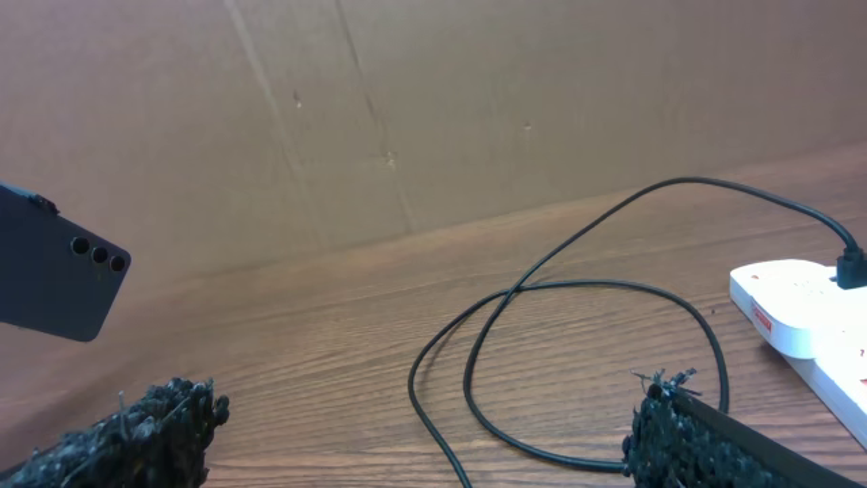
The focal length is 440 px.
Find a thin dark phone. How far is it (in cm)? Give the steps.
Position in the image: (64, 266)
Edge pixels: (39, 330), (66, 220)
Size in pixels = sqrt((66 - 39)**2 + (330 - 220)**2) = 113 px
Real size ~ 7.5 cm
Distance = focal length * real size / size in pixels = 440 * 7.5 / 113 = 29.2 cm
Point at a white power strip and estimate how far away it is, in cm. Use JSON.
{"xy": [808, 316], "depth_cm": 26.1}
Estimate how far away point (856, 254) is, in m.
0.245
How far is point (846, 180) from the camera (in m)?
0.458
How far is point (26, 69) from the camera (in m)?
0.638
